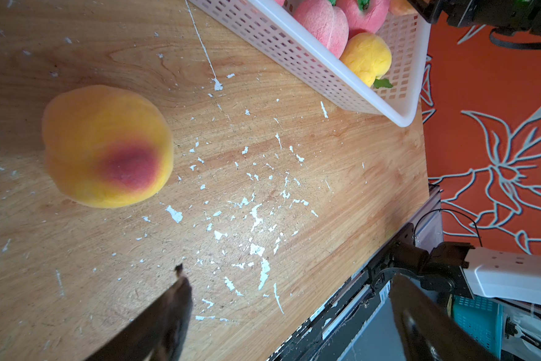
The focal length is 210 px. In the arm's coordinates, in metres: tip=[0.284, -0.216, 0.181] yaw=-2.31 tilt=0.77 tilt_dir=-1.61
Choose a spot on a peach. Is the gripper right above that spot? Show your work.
Peach: at (106, 132)
Where the gripper would land: (195, 219)
Gap right in the image ≈ -0.068 m
Gap up in the image ≈ 0.072 m
Image right, in the arm's axes = (cos(yaw), sin(yaw)) = (cos(-2.31), sin(-2.31)) = (-0.674, -0.739)
Image up, in the arm's axes = (-sin(yaw), cos(yaw)) = (0.739, -0.674)
Move = gap right * image right + gap up * image up = -0.068 * (-0.674, -0.739) + 0.072 * (0.739, -0.674) = (0.099, 0.002) m
Goal = tip + move = (0.284, -0.216) + (0.099, 0.002) = (0.383, -0.214) m
Length of the move = sqrt(0.099^2 + 0.002^2) = 0.099 m
Lined up (within 0.02 m)? 0.099 >= 0.02, so no
